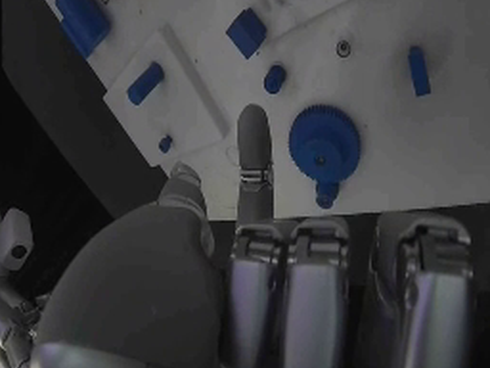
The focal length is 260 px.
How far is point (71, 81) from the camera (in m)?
0.36
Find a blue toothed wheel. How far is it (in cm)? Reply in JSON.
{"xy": [324, 140], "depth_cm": 18.2}
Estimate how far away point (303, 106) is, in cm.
19.7
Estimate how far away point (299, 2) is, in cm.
14.2
